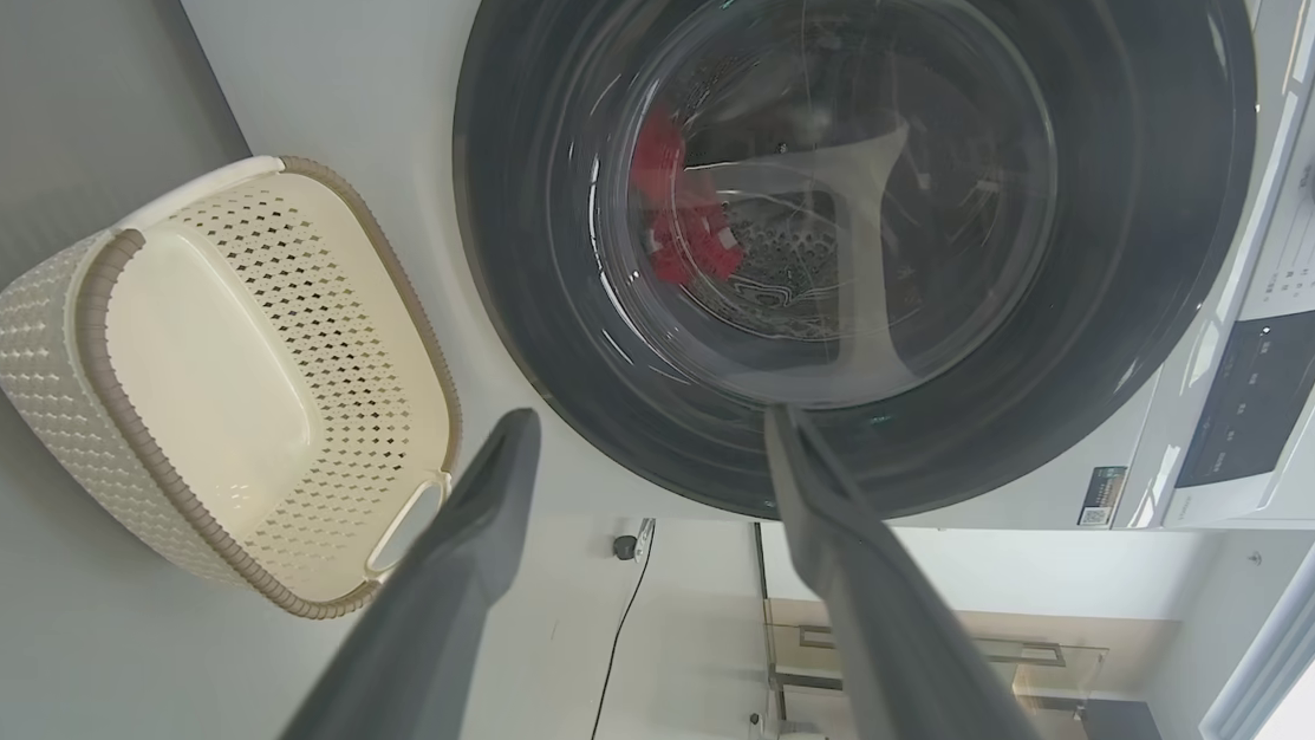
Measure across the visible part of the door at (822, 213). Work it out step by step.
Physical size: about 46.4 cm
Opposite edges: (460, 213), (1238, 213)
Size in the image = 1238 - 460 = 778 px
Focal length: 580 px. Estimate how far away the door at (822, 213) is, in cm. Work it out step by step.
Depth = focal length * physical size / size in the image = 580 * 46.4 / 778 = 34.6 cm
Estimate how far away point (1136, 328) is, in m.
0.347
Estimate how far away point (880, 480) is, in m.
0.445
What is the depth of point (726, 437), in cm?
47.4
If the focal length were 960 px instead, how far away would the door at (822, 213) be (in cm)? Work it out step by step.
Depth = focal length * physical size / size in the image = 960 * 46.4 / 778 = 57.3 cm
